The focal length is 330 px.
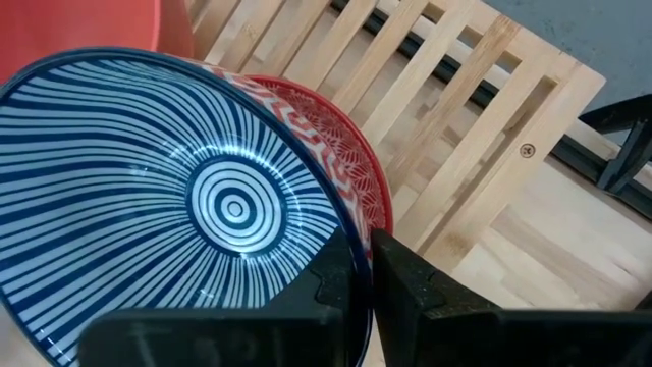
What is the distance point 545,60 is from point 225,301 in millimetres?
216

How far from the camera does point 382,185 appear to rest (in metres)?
0.155

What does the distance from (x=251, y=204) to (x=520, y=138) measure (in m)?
0.159

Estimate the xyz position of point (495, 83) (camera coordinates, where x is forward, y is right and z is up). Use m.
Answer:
(0.327, 0.166, 0.101)

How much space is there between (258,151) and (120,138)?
5.6cm

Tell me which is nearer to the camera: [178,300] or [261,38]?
[178,300]

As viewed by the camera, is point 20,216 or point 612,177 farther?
point 612,177

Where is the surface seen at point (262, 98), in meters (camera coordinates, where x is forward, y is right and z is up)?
(0.095, -0.019, 0.025)

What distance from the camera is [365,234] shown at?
0.306 feet

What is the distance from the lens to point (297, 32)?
0.708 ft

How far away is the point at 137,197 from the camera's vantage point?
0.482ft

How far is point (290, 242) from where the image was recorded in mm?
146

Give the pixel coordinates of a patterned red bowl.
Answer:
[351, 153]

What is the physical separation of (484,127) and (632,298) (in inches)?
11.41

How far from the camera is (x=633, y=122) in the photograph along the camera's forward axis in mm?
323

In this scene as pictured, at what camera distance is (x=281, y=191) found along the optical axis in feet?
0.461

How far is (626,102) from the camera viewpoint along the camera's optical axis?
0.354 meters

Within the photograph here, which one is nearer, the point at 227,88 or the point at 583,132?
the point at 227,88
